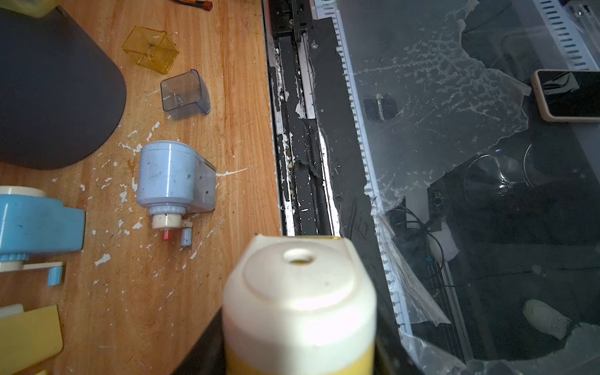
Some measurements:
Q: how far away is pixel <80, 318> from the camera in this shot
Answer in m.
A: In camera coordinates, pixel <80, 318> has a depth of 0.265 m.
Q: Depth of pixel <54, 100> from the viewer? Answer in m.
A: From where the picture was taken, pixel <54, 100> is about 0.239 m away.
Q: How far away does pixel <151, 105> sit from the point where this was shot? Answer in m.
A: In this image, the depth of pixel <151, 105> is roughly 0.331 m.
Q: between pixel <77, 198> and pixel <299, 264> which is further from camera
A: As for pixel <77, 198> and pixel <299, 264>, the farther away is pixel <77, 198>.
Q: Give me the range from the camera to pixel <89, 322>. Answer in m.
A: The distance between the camera and pixel <89, 322> comes out to 0.265 m.
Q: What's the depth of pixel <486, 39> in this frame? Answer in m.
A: Seen from the camera, pixel <486, 39> lies at a depth of 0.348 m.
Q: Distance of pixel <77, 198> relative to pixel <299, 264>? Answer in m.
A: The segment joining pixel <299, 264> and pixel <77, 198> has a length of 0.377 m.
